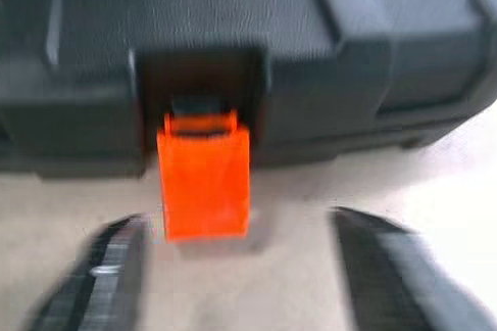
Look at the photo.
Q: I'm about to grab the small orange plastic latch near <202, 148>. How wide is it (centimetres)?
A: Approx. 2.8 centimetres
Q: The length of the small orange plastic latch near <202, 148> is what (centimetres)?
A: Approx. 4.0 centimetres
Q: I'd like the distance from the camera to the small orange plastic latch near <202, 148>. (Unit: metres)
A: Approx. 0.125 metres
